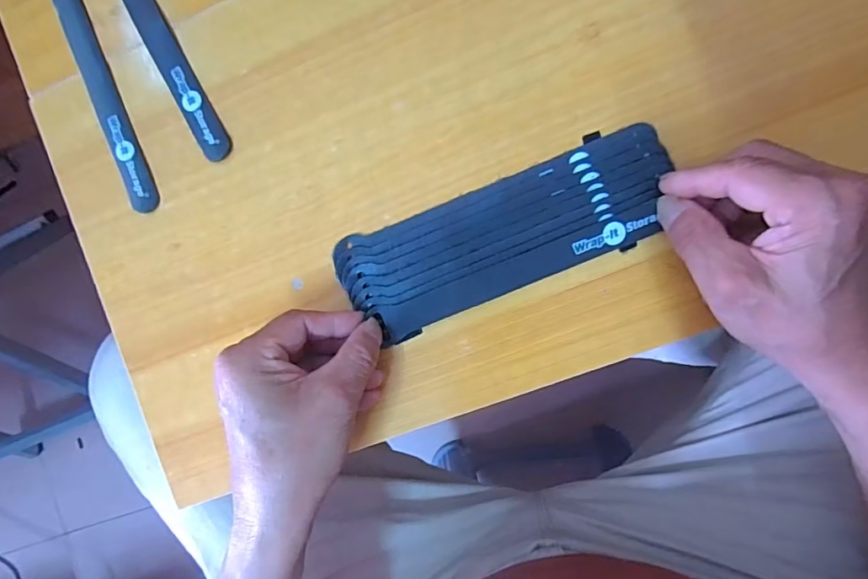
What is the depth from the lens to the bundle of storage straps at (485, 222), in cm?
29.6
